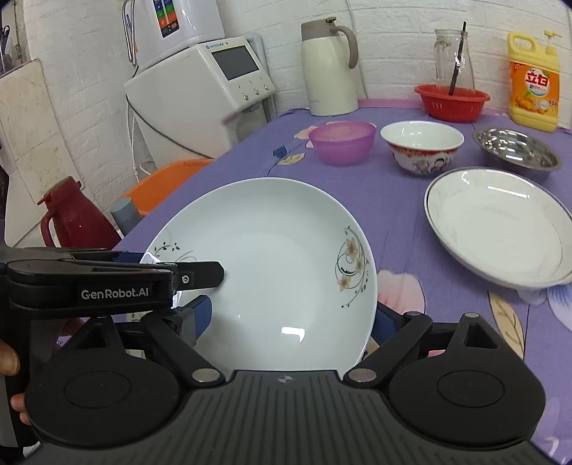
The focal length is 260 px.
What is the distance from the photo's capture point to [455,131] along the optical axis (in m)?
0.283

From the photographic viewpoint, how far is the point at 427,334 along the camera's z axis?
0.075 meters

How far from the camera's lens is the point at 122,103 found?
2.545 ft

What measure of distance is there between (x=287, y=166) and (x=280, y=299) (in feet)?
0.961

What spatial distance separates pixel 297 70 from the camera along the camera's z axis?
69.3 cm

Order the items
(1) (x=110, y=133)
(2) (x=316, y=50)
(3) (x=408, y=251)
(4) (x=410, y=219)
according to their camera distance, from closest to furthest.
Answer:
1. (3) (x=408, y=251)
2. (4) (x=410, y=219)
3. (2) (x=316, y=50)
4. (1) (x=110, y=133)

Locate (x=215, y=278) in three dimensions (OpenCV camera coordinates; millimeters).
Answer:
(-43, 28, 156)

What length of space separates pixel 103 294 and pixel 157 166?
943 mm

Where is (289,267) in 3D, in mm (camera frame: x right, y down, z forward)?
(2, 21, 158)

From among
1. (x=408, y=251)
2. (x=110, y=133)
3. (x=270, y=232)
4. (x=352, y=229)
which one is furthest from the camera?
(x=110, y=133)

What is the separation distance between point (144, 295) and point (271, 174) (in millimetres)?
317

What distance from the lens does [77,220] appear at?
1.258ft

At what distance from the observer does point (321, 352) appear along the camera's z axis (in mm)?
119

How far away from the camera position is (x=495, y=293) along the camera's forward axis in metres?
0.157

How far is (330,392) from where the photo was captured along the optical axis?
5.1cm

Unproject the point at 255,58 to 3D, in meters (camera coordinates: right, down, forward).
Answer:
(-0.094, -0.524, 0.680)

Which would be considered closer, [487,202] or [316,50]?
[487,202]

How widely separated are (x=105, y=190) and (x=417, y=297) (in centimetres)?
99.7

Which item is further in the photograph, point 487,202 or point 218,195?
point 487,202

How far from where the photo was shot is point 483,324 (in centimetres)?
7.2

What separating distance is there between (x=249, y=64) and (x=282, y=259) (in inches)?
28.04

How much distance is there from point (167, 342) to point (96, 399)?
0.103 feet
